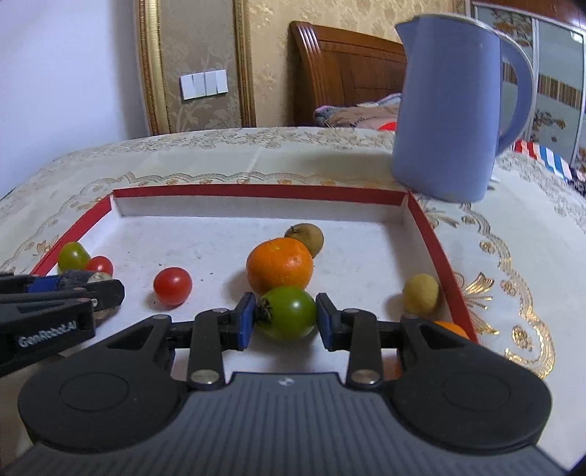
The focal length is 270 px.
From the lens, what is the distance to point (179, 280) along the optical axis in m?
0.17

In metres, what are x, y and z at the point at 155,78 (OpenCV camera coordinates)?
(-0.432, -0.507, 0.721)

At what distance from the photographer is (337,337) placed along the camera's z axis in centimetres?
9.5

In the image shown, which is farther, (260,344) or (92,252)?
(92,252)

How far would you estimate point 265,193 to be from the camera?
25.4 cm

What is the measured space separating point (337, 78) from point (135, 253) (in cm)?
119.5

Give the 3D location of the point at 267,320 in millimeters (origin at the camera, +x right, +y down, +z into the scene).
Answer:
(-9, 42, 126)

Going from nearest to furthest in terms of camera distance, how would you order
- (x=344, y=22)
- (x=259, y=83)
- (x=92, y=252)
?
(x=92, y=252)
(x=259, y=83)
(x=344, y=22)

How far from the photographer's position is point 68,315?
91 millimetres

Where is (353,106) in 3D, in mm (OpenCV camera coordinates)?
(328, -615, 1200)

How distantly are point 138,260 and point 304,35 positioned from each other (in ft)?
3.77

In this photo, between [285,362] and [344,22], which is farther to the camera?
[344,22]

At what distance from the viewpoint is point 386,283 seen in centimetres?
19.1

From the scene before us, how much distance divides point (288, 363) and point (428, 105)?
307 millimetres

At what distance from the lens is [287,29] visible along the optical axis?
3.130 ft

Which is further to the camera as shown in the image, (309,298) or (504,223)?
(504,223)

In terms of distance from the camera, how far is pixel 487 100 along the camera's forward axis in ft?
0.75

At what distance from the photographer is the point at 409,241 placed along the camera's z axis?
8.75 inches

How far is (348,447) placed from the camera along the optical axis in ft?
0.12

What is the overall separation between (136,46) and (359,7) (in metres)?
1.19

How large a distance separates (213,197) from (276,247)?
0.377 ft

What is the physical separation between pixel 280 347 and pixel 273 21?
1.21 meters

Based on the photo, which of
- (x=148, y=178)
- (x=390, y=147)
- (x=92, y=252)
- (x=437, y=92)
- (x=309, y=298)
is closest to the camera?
(x=309, y=298)
